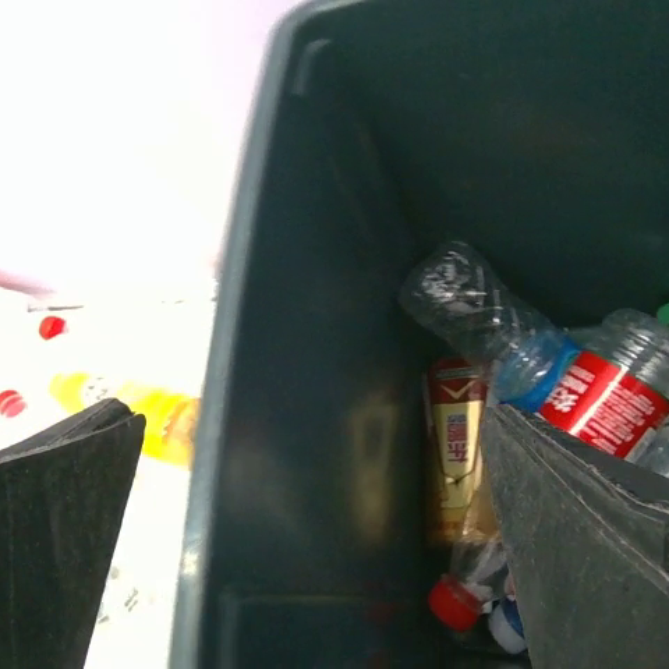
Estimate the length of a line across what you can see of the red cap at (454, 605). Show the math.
True span ≈ 3.4 cm
Endpoints: (434, 587), (474, 623)
Apparent span = √((474 - 434)² + (623 - 587)²) = 54 px
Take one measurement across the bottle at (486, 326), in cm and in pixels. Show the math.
True span ≈ 5.4 cm
Endpoints: (461, 355), (514, 296)
Apparent span = √((514 - 461)² + (355 - 296)²) = 79 px
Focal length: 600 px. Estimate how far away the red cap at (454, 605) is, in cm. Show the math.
Distance = focal length · true span / apparent span = 600 · 3.4 / 54 = 37.8 cm
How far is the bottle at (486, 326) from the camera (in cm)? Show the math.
Distance = focal length · true span / apparent span = 600 · 5.4 / 79 = 41.0 cm
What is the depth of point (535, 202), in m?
0.38
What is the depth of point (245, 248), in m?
0.23
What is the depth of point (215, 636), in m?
0.18
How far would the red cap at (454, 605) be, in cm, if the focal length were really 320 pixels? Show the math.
Distance = focal length · true span / apparent span = 320 · 3.4 / 54 = 20.1 cm
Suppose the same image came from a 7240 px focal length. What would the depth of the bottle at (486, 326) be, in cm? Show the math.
Distance = focal length · true span / apparent span = 7240 · 5.4 / 79 = 494.9 cm
